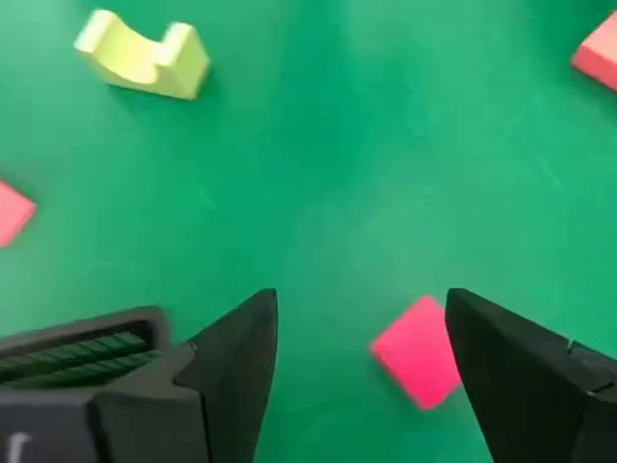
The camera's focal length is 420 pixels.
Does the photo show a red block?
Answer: yes
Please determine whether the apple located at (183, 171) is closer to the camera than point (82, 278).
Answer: not visible
